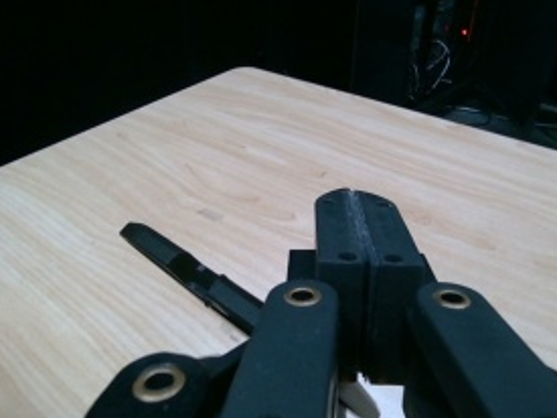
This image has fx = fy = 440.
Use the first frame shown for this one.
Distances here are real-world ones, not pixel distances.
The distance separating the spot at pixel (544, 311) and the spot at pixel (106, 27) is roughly 957 millimeters.
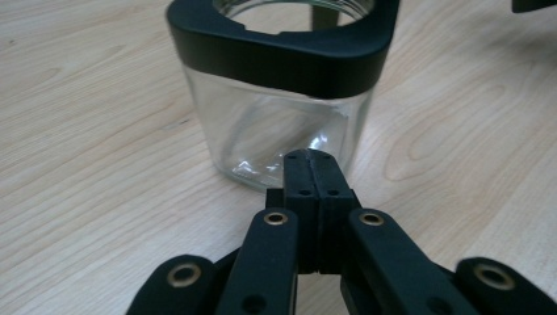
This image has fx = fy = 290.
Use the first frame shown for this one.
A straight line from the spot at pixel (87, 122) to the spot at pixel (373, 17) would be 960 millimeters long.
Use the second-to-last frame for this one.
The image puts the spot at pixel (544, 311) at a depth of 272 millimeters.
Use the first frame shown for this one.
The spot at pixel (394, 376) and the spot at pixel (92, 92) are 998 millimeters apart.
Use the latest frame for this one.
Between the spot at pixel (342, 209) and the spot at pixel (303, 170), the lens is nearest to the spot at pixel (342, 209).
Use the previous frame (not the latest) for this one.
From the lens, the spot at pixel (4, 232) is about 380 millimeters away.
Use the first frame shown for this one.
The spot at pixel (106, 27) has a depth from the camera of 939 millimeters.
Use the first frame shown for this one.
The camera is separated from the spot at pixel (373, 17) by 1425 millimeters.
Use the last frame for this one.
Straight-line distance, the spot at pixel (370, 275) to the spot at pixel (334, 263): 24 millimeters.
